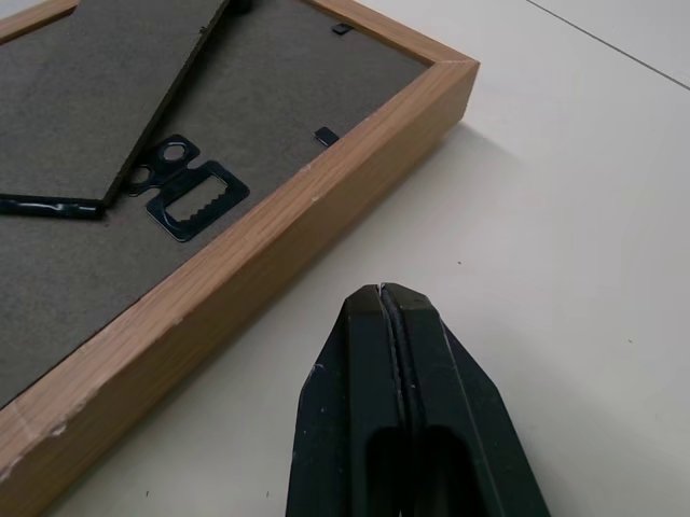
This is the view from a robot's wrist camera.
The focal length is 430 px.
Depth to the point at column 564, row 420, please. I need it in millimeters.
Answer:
99
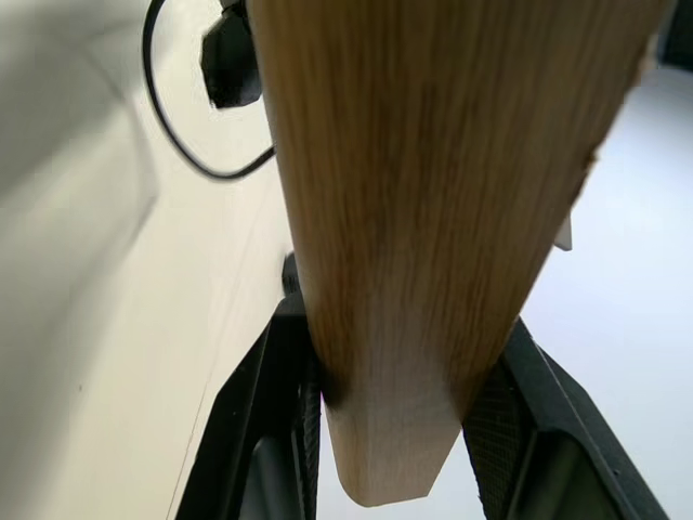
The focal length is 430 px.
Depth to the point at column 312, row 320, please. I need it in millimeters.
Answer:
66
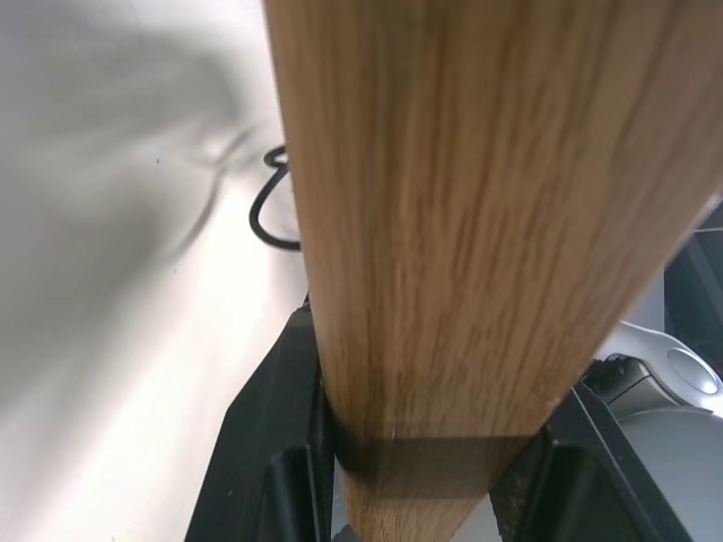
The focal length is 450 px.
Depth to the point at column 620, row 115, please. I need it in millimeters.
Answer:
41
